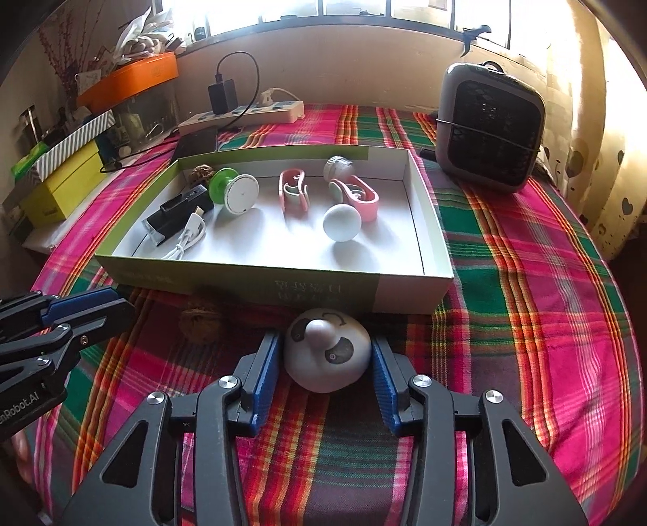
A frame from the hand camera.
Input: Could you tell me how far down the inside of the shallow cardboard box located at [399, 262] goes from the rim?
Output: 3.5 cm
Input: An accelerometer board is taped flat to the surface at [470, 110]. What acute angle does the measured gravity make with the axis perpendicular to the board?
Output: 84 degrees
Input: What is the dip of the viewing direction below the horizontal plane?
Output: 49 degrees
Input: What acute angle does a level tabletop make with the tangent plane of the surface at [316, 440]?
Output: 0 degrees
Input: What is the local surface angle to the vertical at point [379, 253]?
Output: 88 degrees
